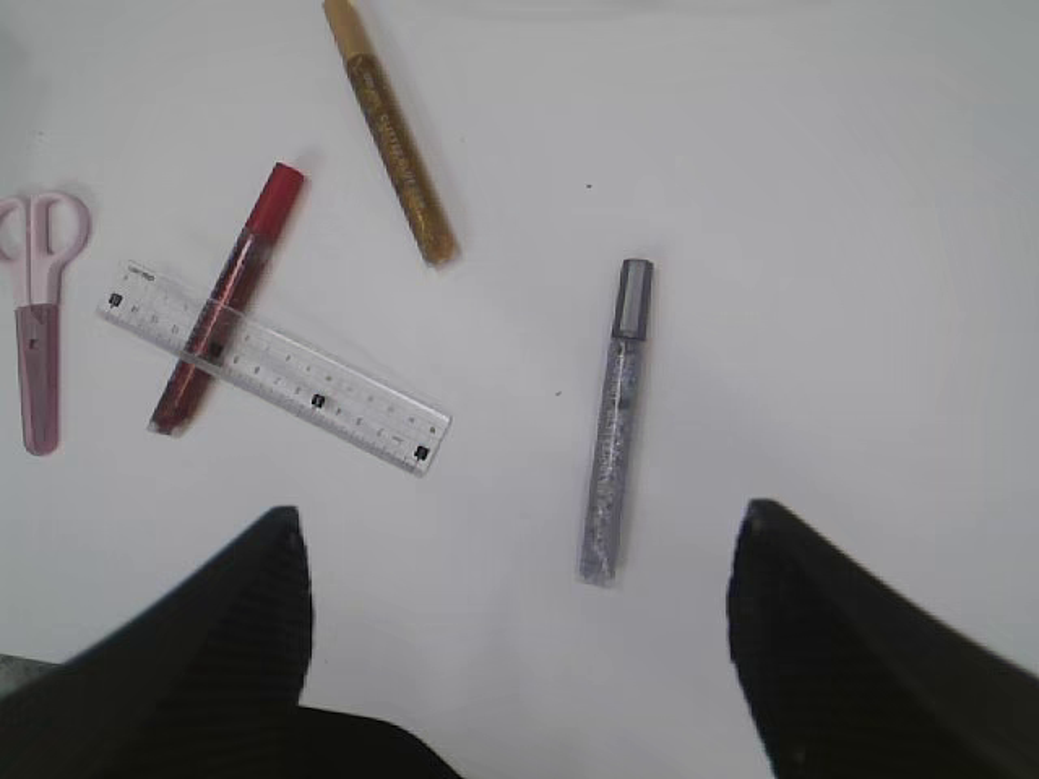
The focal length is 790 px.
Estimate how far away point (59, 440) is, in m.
0.369
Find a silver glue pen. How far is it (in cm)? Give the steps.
Location: (601, 542)
Edges: (595, 583), (639, 260)
Span in pixels = sqrt((639 - 595)^2 + (583 - 260)^2) = 326 px
Physical span: about 12.8 cm
Depth = focal length * physical span / span in pixels = 790 * 12.8 / 326 = 31.0 cm
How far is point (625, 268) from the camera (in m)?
0.318
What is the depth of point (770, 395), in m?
0.313
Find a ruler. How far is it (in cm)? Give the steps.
Location: (268, 364)
Edges: (112, 286), (438, 447)
Span in pixels = sqrt((438 - 112)^2 + (447 - 286)^2) = 364 px
Physical span: about 15.9 cm
Depth = focal length * physical span / span in pixels = 790 * 15.9 / 364 = 34.5 cm
